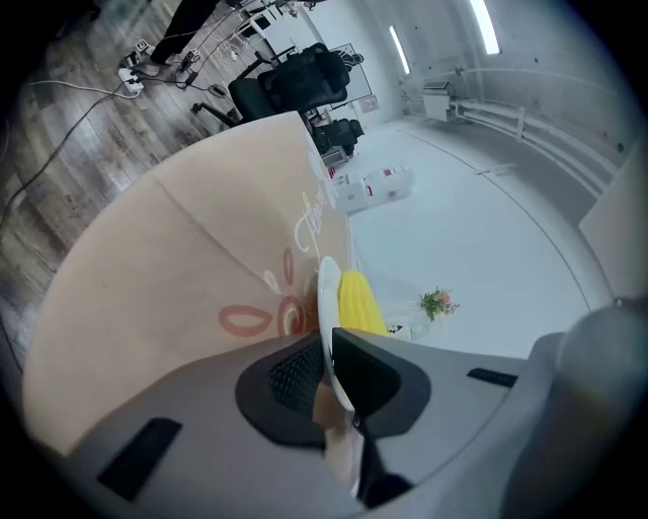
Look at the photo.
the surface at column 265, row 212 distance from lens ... 10.7 centimetres
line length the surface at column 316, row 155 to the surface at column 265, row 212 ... 25.6 centimetres
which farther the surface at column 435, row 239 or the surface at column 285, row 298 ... the surface at column 435, row 239
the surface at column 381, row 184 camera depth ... 127.6 centimetres
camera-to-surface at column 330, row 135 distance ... 193.9 centimetres
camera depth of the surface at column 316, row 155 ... 29.1 centimetres
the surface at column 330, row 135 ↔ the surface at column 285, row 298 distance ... 256.0 centimetres
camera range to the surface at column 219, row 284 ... 6.2 centimetres
